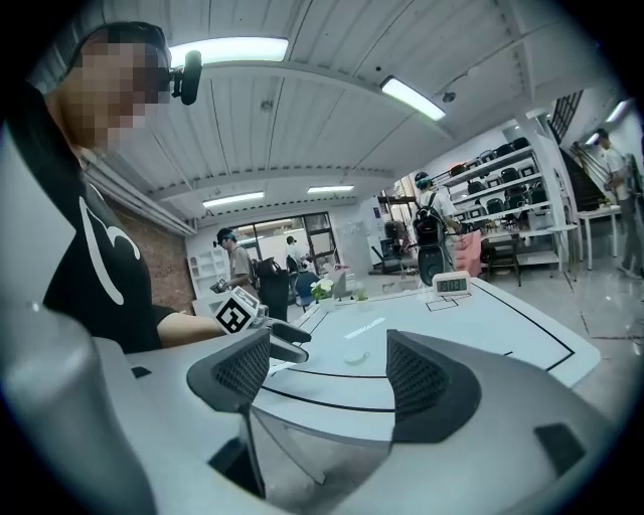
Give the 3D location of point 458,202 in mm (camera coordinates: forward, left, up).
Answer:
(2340, -2704, 1079)

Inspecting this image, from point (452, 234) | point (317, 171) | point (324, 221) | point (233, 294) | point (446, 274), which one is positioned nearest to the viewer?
point (233, 294)

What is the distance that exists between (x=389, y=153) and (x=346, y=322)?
12.184 feet

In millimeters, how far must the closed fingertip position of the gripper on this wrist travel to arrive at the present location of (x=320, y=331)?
453

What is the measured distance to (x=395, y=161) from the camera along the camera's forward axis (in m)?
3.23

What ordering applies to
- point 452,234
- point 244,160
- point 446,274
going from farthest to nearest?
point 244,160
point 452,234
point 446,274

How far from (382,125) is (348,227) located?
301.2 centimetres

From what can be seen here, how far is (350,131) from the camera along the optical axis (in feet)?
6.76

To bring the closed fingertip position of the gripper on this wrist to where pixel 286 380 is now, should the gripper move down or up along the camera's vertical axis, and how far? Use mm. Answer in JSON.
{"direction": "down", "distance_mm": 232}

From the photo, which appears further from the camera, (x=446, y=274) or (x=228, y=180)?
(x=228, y=180)

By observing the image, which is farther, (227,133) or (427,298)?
(227,133)

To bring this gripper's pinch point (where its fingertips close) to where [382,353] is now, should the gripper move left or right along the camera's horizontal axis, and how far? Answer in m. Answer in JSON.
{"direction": "right", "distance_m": 0.149}

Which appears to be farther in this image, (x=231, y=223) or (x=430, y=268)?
(x=231, y=223)

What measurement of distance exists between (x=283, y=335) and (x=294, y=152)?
2863mm

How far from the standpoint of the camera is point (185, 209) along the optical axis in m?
2.75

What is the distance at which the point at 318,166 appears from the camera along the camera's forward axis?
297.1 cm

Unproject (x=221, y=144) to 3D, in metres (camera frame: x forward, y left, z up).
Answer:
(1.619, 1.423, 1.589)

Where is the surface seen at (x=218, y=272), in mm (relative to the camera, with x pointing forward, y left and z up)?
(3529, 2724, -405)

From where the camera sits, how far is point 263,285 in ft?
4.22

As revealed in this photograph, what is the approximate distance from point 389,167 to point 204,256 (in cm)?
544.7

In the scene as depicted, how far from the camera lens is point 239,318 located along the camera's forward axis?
23.8 cm

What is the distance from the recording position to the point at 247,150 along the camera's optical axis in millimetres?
1937

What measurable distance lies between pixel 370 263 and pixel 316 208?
2.44 m

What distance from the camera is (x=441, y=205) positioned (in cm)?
134.4

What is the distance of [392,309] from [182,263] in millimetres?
4515

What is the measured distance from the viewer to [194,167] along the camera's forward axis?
178.8 centimetres

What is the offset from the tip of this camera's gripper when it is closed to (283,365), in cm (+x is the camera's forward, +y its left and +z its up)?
(24.1, 9.8, -23.7)
